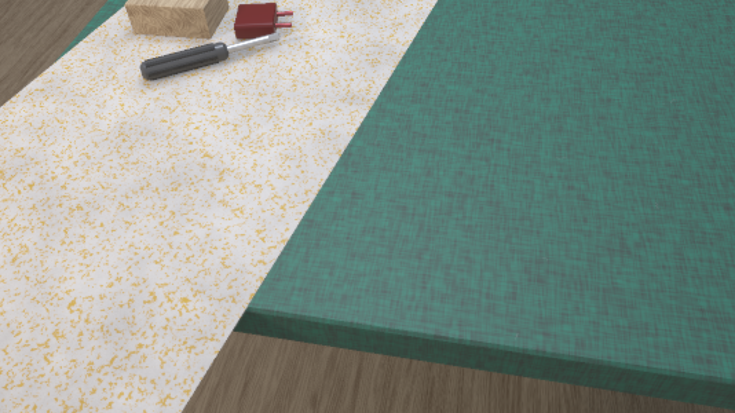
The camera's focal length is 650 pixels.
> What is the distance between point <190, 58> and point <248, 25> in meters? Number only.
0.062
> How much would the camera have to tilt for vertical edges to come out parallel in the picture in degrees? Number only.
49
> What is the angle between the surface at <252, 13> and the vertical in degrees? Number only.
90
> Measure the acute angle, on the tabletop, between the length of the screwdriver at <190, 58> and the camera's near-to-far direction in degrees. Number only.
70
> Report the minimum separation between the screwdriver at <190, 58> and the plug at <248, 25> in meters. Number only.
0.006
